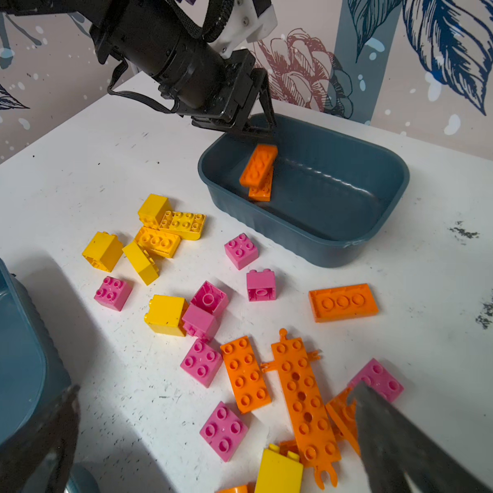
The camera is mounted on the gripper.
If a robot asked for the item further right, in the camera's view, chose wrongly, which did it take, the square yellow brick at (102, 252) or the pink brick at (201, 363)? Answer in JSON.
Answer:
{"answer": "the square yellow brick"}
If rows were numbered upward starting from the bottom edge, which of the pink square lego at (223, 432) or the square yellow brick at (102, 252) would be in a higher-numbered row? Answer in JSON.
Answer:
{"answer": "the square yellow brick"}
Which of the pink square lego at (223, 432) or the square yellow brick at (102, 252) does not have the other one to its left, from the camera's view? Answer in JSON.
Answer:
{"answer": "the square yellow brick"}
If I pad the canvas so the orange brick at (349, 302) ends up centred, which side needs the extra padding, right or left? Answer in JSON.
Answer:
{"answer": "right"}
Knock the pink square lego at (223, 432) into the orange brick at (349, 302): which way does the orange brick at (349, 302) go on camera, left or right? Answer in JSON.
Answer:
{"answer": "right"}
